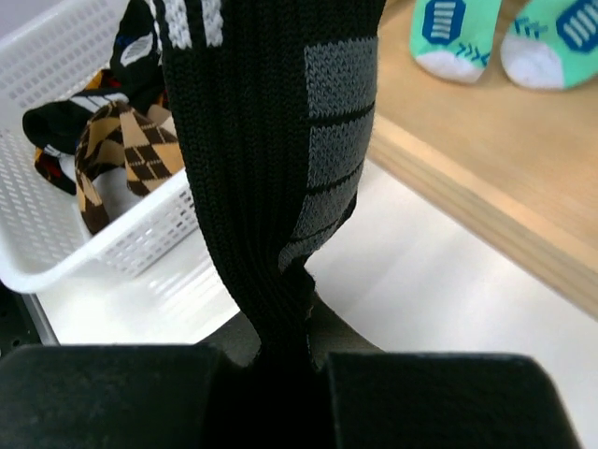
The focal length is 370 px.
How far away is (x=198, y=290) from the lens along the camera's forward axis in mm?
342

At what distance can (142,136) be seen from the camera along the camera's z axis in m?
0.34

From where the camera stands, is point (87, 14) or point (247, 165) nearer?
point (247, 165)

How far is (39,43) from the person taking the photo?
0.43 m

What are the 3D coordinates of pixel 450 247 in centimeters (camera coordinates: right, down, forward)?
(13.0, 1.7, 31.2)

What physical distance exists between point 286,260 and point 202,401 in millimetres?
56

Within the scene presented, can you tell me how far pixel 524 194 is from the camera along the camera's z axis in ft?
1.04

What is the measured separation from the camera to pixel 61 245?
1.061ft

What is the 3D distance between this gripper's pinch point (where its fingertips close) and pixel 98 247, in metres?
0.18

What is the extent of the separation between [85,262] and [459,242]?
294mm

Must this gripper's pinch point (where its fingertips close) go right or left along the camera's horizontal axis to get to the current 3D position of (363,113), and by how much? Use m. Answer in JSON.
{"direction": "right", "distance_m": 0.017}

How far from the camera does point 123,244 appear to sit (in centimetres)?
29.5

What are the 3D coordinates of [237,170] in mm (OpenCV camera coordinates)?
(-11, -10, 64)

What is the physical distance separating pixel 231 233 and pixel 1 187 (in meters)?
0.37

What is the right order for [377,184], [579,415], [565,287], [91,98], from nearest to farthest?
[579,415] → [565,287] → [377,184] → [91,98]

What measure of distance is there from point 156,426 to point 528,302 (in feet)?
1.03

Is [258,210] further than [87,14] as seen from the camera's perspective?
No

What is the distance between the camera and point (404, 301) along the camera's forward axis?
0.30 metres

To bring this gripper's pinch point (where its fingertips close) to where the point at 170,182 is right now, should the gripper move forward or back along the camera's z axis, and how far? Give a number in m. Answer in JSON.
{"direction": "forward", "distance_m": 0.121}

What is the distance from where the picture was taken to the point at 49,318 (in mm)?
360

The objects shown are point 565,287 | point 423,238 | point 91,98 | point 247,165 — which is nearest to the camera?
point 247,165

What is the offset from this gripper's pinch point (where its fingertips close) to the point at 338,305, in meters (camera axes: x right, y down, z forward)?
(0.037, 0.045, 0.160)

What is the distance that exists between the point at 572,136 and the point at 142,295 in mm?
429

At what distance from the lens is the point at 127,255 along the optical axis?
0.32m

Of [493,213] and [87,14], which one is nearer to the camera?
[493,213]

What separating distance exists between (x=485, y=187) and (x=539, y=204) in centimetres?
7.4

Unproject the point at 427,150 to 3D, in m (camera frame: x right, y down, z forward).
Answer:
(0.106, -0.064, 0.300)
